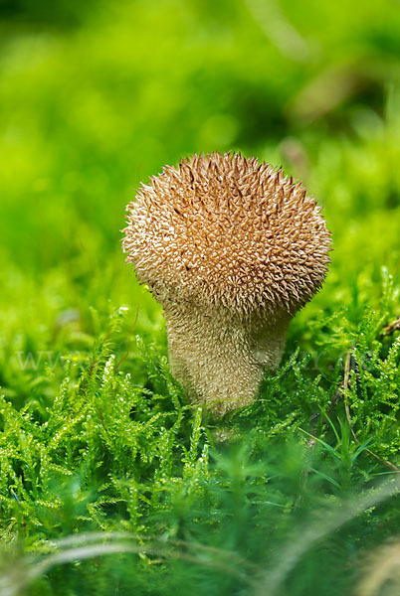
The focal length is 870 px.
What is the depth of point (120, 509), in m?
0.155
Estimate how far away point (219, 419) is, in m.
0.170
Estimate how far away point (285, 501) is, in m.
0.145
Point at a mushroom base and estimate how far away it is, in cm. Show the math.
Pixel: (223, 355)
Edges: (169, 353), (281, 356)
Size in the image = √((281 − 169)² + (356 − 353)²) = 112 px
True size ≈ 2.1 cm
Depth = focal length × true size / size in the image = 870 × 2.1 / 112 = 16.3 cm
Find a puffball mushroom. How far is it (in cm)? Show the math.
Pixel: (226, 268)
Edges: (224, 155), (230, 409)
Size in the image = √((230 − 224)² + (409 − 155)²) = 254 px
True size ≈ 4.6 cm
Depth = focal length × true size / size in the image = 870 × 4.6 / 254 = 15.8 cm
